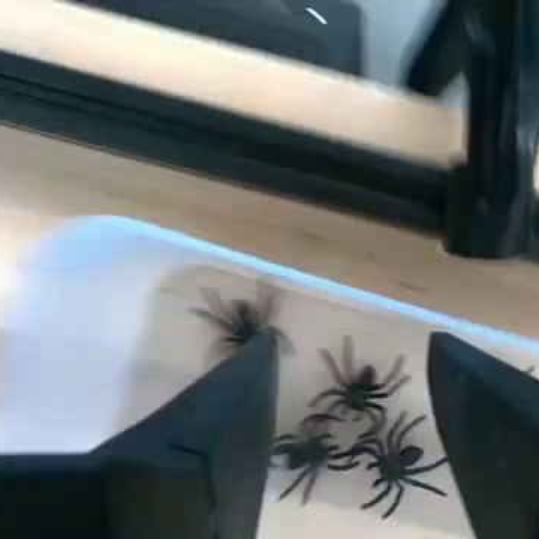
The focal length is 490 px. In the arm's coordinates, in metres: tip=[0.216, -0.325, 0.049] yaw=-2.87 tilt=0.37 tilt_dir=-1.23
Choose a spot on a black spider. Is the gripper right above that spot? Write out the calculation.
Black spider: at (358, 391)
Where the gripper would land: (348, 325)
Gap right in the picture ~ 0.004 m
Gap up in the picture ~ -0.023 m
Picture right, in the arm's axes = (cos(yaw), sin(yaw)) = (cos(-2.87), sin(-2.87)) = (-0.963, -0.268)
Picture up, in the arm's axes = (-sin(yaw), cos(yaw)) = (0.268, -0.963)
Move = gap right * picture right + gap up * picture up = 0.004 * (-0.963, -0.268) + (-0.023) * (0.268, -0.963) = (-0.010, 0.021) m
New position = tip + move = (0.216, -0.325) + (-0.010, 0.021) = (0.206, -0.304) m
Distance to move = sqrt((-0.010)**2 + 0.021**2) = 0.023 m
Lined up (within 0.02 m)? 0.023 >= 0.02, so no
